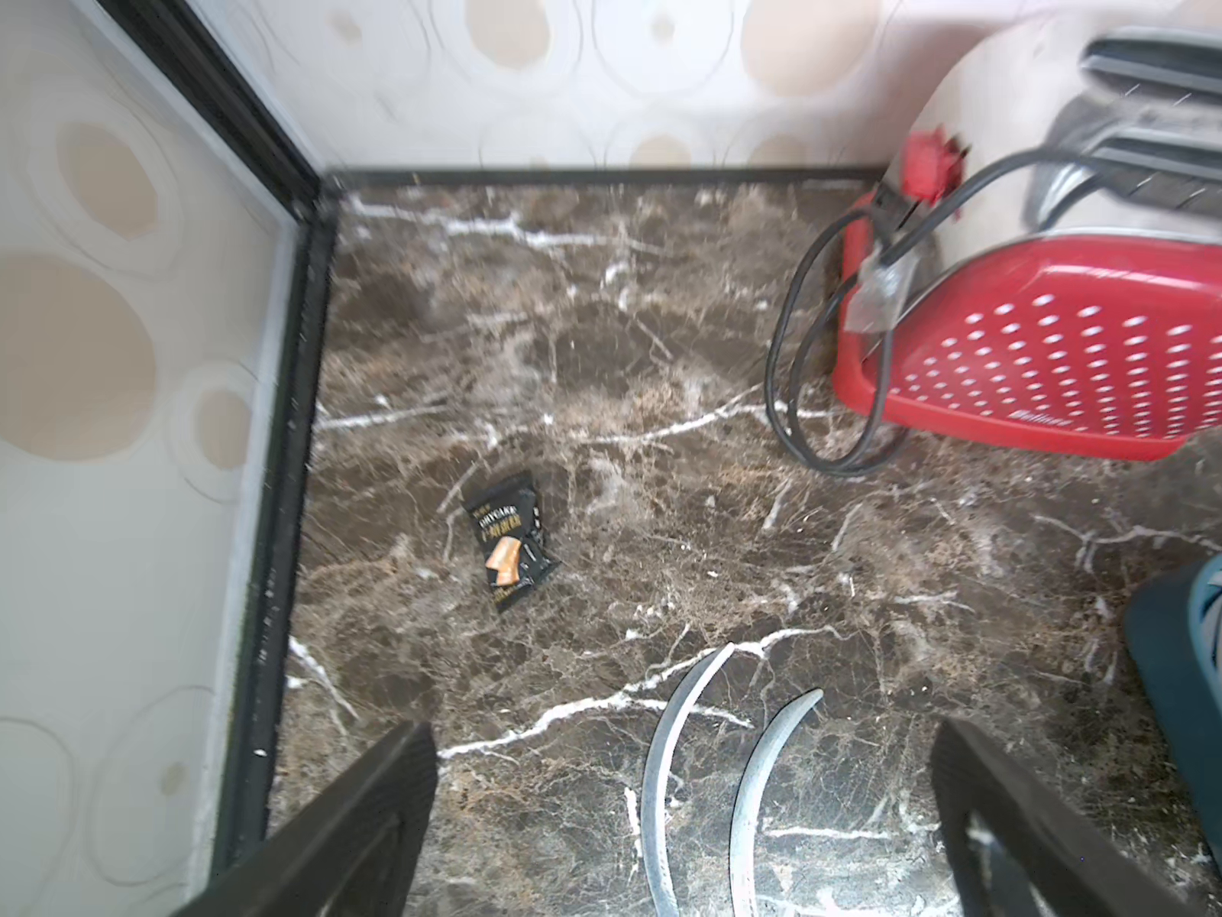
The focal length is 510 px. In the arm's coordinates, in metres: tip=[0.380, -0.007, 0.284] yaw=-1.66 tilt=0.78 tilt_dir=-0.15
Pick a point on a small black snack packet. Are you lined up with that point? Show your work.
Small black snack packet: pixel (509, 547)
Spot straight below the gripper: (662, 666)
Gap right in the picture ~ -0.106 m
Gap up in the picture ~ 0.073 m
Picture right, in the arm's axes = (cos(yaw), sin(yaw)) = (cos(-1.66), sin(-1.66)) = (-0.089, -0.996)
Picture up, in the arm's axes = (-sin(yaw), cos(yaw)) = (0.996, -0.089)
Move = gap right * picture right + gap up * picture up = -0.106 * (-0.089, -0.996) + 0.073 * (0.996, -0.089) = (0.082, 0.099) m
Target = tip + move = (0.380, -0.007) + (0.082, 0.099) = (0.462, 0.092) m
Distance to move = sqrt(0.082**2 + 0.099**2) = 0.129 m
Lined up (within 0.02 m)? 0.129 >= 0.02, so no
